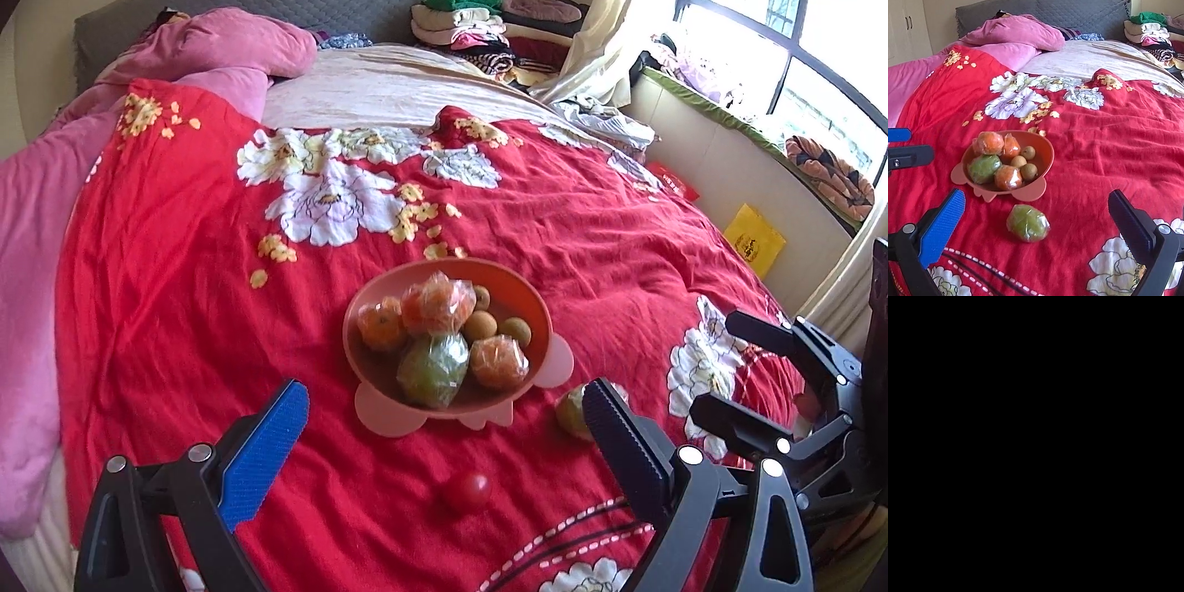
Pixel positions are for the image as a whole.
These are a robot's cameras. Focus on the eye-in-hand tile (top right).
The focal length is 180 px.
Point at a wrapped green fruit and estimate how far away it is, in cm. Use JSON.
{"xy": [983, 168], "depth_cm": 25.4}
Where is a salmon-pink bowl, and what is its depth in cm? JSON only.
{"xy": [1048, 148], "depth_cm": 28.2}
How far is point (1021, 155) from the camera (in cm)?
29.1
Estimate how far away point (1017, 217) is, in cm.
18.4
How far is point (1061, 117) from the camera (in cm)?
36.2
